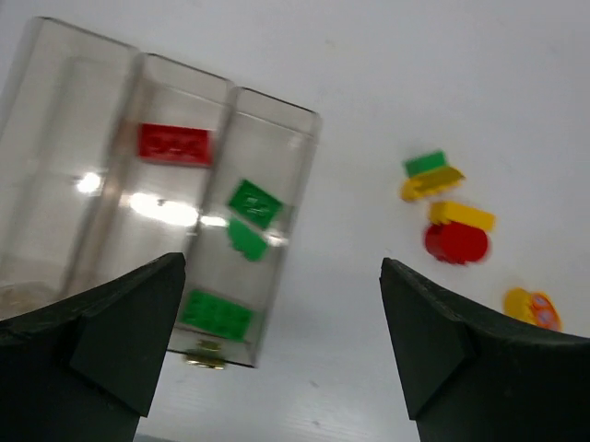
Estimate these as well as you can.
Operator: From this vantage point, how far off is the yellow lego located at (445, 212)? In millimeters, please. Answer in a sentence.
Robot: The camera is 376 mm from the yellow lego located at (445, 212).
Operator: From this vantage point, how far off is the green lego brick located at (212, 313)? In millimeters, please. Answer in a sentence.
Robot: The camera is 338 mm from the green lego brick located at (212, 313).
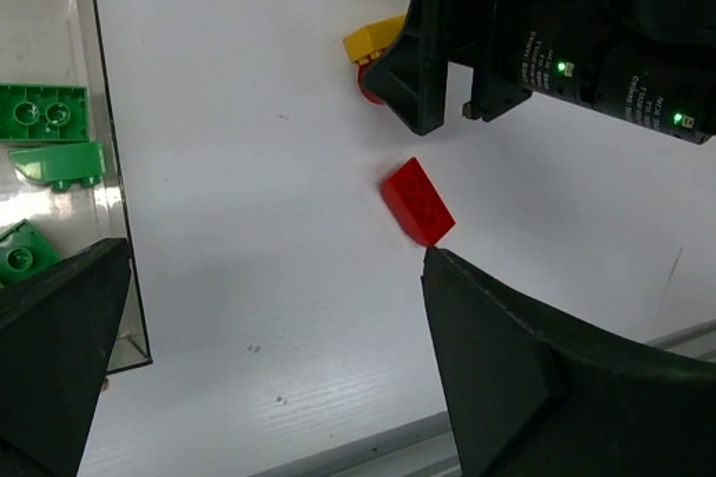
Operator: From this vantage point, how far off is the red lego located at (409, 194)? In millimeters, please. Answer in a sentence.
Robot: The camera is 402 mm from the red lego located at (409, 194).
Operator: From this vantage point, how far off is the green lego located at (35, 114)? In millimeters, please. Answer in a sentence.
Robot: The camera is 301 mm from the green lego located at (35, 114).
